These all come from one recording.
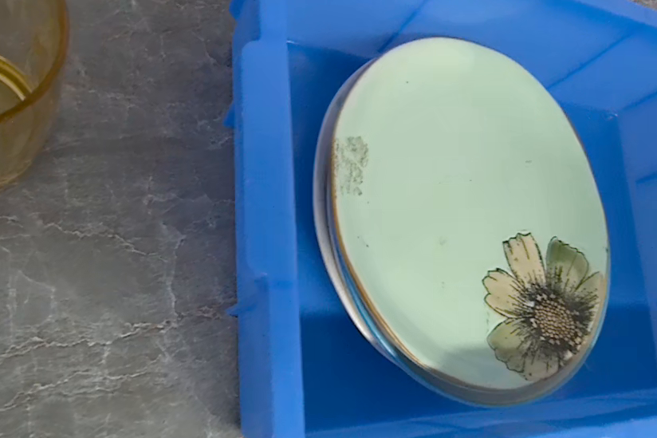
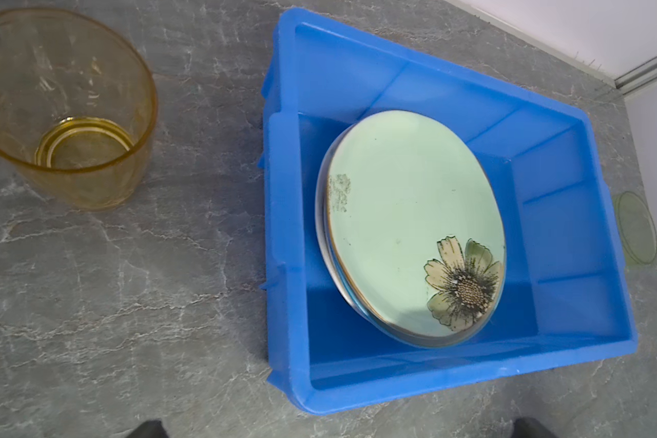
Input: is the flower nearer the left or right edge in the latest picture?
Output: right
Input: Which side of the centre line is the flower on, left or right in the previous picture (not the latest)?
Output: right
